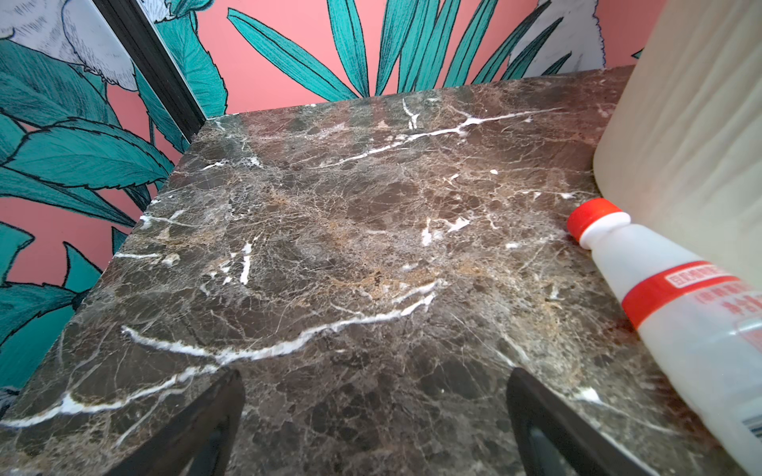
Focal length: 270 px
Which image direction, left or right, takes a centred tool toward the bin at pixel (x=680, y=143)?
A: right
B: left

A

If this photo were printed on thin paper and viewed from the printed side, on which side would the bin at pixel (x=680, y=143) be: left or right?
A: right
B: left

A

